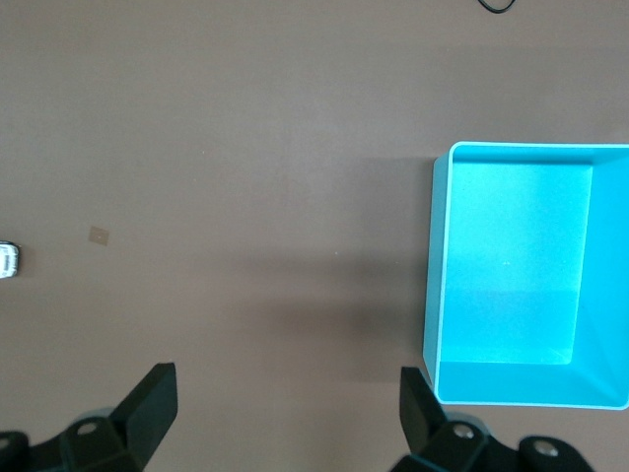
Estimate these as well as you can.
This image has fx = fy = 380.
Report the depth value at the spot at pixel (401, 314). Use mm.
Roughly 561 mm.

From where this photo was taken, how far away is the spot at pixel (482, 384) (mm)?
Roughly 504 mm.

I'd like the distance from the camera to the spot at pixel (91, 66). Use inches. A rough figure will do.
Roughly 21 in.

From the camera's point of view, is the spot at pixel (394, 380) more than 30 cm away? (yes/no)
Yes.

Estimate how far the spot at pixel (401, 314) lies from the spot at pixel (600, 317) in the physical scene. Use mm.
Roughly 264 mm.

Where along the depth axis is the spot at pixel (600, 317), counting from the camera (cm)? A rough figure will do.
Roughly 51 cm.

